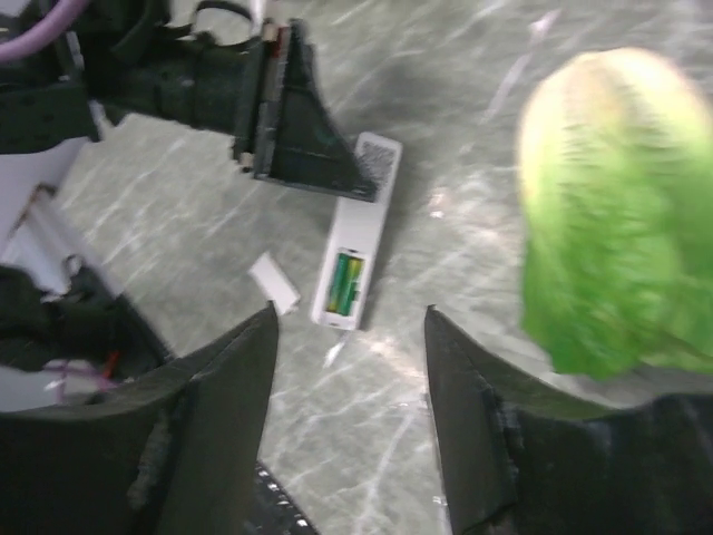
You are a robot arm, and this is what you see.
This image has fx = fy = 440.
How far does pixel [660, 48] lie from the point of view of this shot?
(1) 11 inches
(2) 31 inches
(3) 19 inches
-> (1) 11 inches
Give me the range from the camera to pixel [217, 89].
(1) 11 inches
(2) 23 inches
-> (1) 11 inches
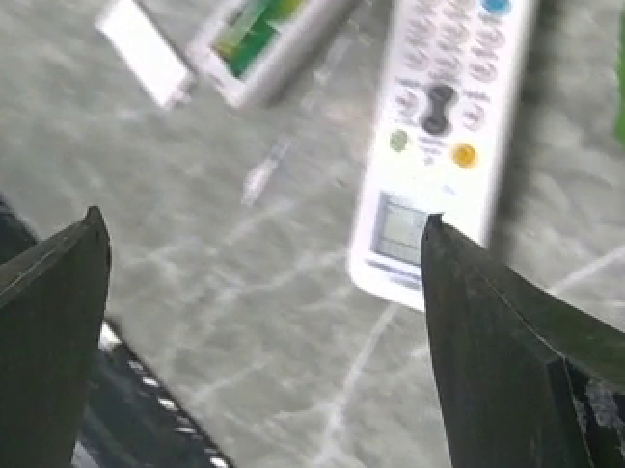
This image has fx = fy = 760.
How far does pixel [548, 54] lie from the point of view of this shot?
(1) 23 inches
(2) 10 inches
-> (2) 10 inches
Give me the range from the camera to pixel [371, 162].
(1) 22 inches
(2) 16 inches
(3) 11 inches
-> (3) 11 inches
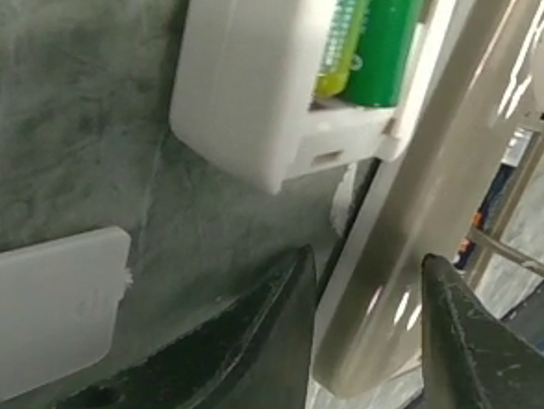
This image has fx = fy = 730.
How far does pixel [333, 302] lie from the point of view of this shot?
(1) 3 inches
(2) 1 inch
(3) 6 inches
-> (3) 6 inches
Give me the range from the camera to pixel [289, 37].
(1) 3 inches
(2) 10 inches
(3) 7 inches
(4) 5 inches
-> (1) 3 inches
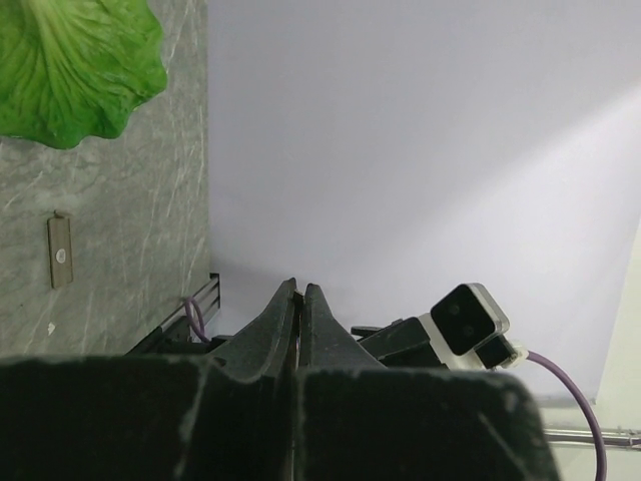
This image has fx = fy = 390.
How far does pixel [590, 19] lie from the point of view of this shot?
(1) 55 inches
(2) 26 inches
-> (2) 26 inches
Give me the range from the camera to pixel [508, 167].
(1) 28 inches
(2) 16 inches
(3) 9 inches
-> (1) 28 inches
